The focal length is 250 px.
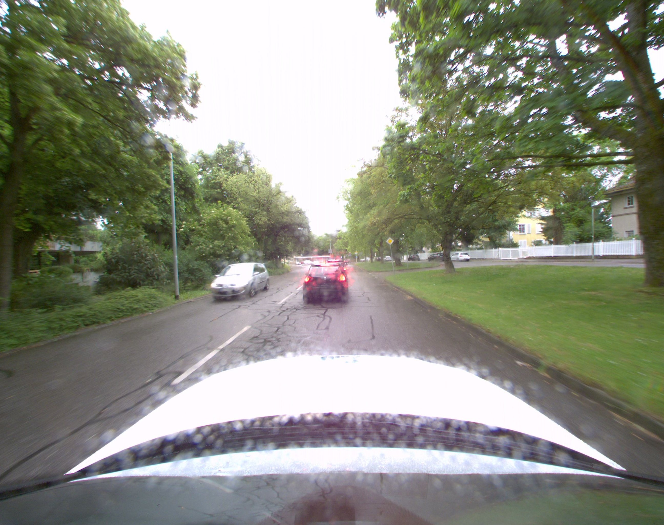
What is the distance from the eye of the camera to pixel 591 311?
5537 mm

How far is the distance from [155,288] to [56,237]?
636cm

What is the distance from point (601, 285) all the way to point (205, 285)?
59.1 ft

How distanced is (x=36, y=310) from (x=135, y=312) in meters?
2.51

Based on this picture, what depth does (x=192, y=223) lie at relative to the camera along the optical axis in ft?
55.7

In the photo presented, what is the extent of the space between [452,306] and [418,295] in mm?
2741

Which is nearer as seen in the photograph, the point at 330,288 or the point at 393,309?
the point at 393,309

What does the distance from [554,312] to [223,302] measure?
35.8 ft

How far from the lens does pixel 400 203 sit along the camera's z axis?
11.4 m

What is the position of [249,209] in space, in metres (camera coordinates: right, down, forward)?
(-9.43, -5.48, 26.99)

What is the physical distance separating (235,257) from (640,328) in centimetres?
1806

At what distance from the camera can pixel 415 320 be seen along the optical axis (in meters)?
6.48

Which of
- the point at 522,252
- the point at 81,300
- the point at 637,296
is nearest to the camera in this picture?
the point at 637,296

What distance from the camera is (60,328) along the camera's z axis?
20.4 feet

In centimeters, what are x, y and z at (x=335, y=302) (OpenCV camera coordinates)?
(-3, 150, 919)

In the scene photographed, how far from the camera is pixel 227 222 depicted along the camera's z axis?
18172 mm

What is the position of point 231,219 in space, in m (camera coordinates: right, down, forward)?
(-7.25, -2.80, 17.10)

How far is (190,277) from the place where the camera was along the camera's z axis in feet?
48.7

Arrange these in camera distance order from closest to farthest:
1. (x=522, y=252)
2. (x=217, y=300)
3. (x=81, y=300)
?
(x=81, y=300) < (x=217, y=300) < (x=522, y=252)

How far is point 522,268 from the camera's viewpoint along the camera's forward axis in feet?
53.6

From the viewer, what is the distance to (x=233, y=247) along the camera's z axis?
17.2 meters

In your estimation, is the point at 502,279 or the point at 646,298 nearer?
the point at 646,298

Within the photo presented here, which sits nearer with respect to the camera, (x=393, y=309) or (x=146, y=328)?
(x=146, y=328)
